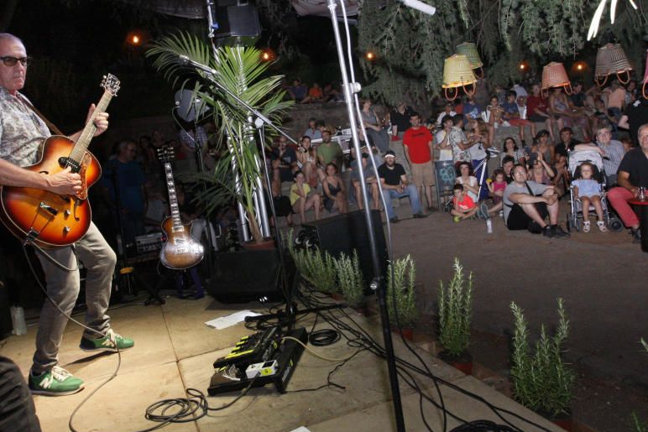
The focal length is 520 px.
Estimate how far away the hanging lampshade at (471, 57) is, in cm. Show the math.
Opposite edges: (457, 45), (483, 76)
Real size parallel to the image plane ≈ 39.0 cm
Apparent size = √((483 - 457)² + (76 - 45)²) = 40 px
Depth = focal length × real size / apparent size = 520 × 39.0 / 40 = 507.0 cm
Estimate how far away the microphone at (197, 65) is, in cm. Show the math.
Opposite edges: (178, 57), (216, 74)
Real size parallel to the image plane ≈ 32.4 cm
Apparent size = √((216 - 178)² + (74 - 57)²) = 42 px
Depth = focal length × real size / apparent size = 520 × 32.4 / 42 = 401.1 cm
